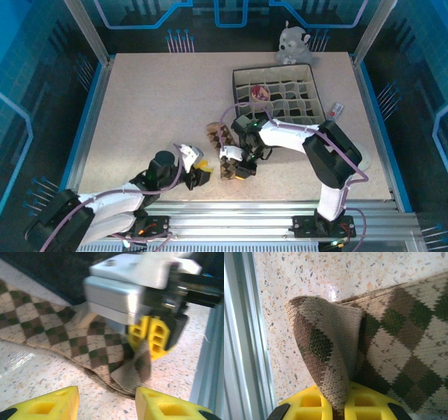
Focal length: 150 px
1. Is the argyle sock located at [60, 334] positioned less than 20 cm from the arm's fingertips?
yes
